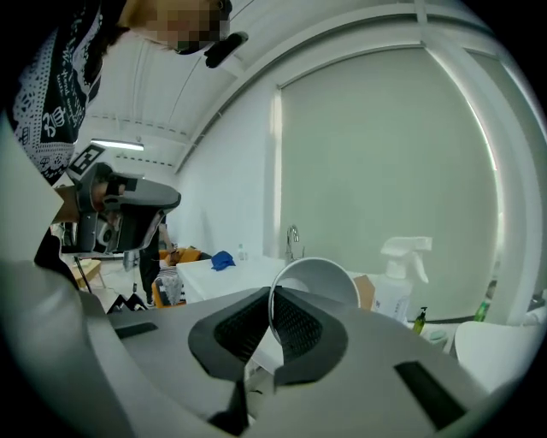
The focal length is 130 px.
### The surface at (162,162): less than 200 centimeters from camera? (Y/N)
N

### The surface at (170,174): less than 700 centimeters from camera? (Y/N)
Y

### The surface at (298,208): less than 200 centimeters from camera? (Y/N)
Y

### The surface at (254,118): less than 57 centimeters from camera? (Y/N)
N

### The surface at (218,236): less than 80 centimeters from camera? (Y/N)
N

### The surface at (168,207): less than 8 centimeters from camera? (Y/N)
N

